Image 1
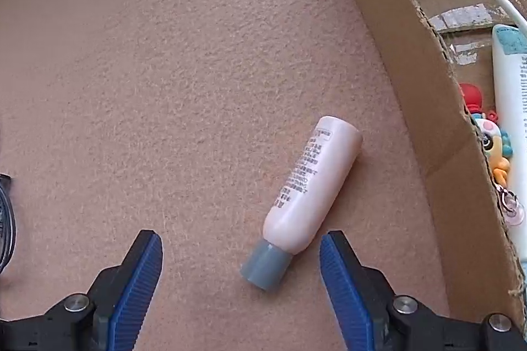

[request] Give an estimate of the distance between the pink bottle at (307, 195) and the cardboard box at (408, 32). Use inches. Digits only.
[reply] 3
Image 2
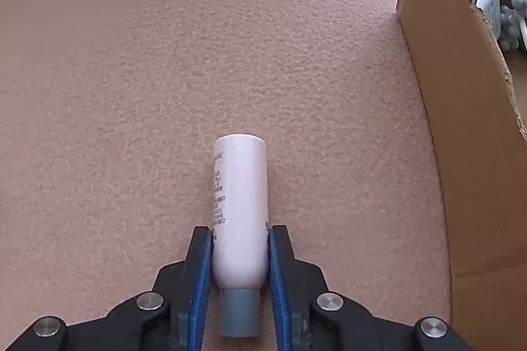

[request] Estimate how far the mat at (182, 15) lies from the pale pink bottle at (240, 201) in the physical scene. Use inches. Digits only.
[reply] 5
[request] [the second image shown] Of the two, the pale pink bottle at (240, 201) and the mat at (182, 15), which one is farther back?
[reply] mat
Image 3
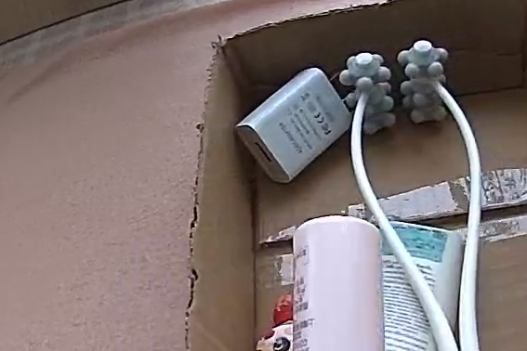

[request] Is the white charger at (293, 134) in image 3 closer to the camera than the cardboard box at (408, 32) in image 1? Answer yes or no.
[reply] No.
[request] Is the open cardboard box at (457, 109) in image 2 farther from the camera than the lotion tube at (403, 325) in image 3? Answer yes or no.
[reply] No.
